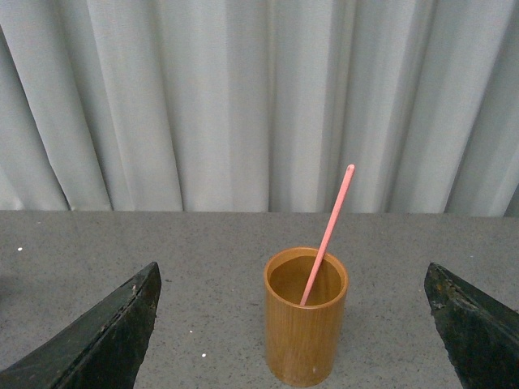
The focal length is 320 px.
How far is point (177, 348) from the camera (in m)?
0.38
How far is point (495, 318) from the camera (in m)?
0.07
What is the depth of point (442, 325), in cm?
9.1
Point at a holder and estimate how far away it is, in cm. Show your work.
Location: (306, 332)
Opposite edges: (265, 316), (342, 316)
Size in the image = 342 - 265 = 77 px
Real size ≈ 7.3 cm
Depth = focal length × real size / size in the image = 320 × 7.3 / 77 = 30.3 cm
